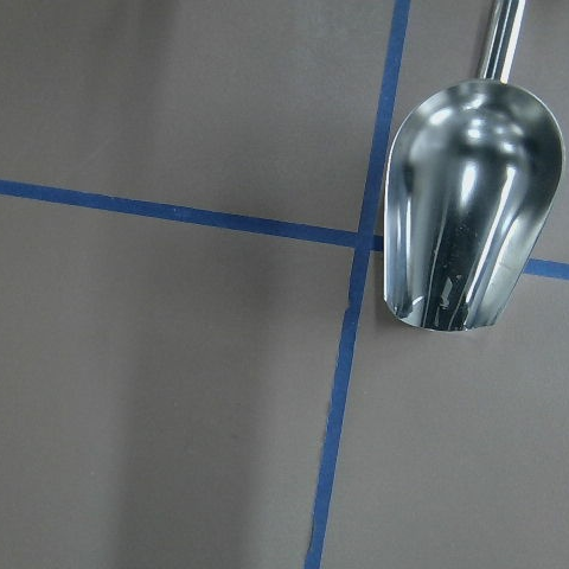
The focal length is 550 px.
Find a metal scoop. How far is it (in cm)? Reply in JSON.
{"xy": [471, 212], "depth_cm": 32.3}
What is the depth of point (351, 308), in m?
0.355
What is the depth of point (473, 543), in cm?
34.4
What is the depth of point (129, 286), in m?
0.365
